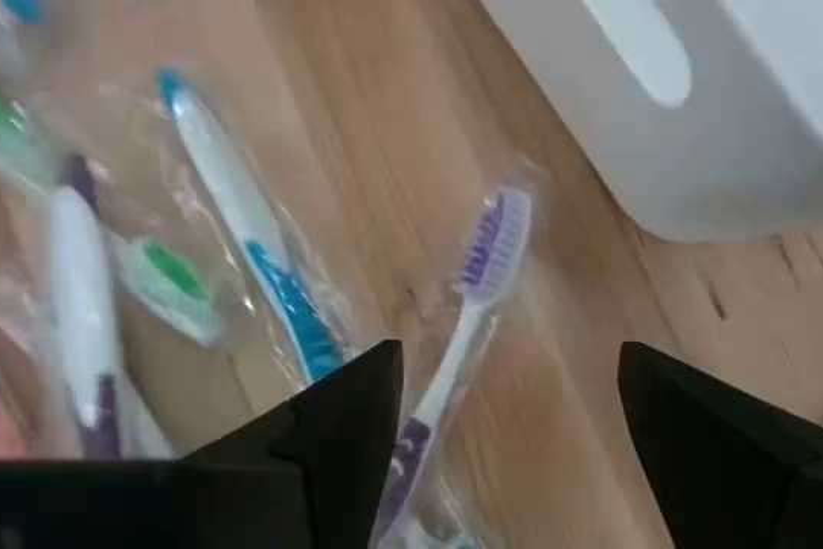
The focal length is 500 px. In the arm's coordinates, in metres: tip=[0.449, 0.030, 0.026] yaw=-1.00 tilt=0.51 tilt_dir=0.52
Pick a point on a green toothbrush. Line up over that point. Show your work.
Green toothbrush: pixel (23, 157)
Spot straight below the gripper: (498, 359)
Gap right in the picture ≈ -0.136 m
Gap up in the picture ≈ 0.056 m
Picture right, in the arm's axes = (cos(yaw), sin(yaw)) = (cos(-1.00), sin(-1.00)) = (0.540, -0.841)
Picture up, in the arm's axes = (-sin(yaw), cos(yaw)) = (0.841, 0.540)
Move = gap right * picture right + gap up * picture up = -0.136 * (0.540, -0.841) + 0.056 * (0.841, 0.540) = (-0.026, 0.145) m
Target = tip + move = (0.449, 0.030) + (-0.026, 0.145) = (0.423, 0.175) m
Distance to move = sqrt((-0.026)^2 + 0.145^2) = 0.147 m
Already lined up (within 0.02 m)? 0.147 >= 0.02, so no
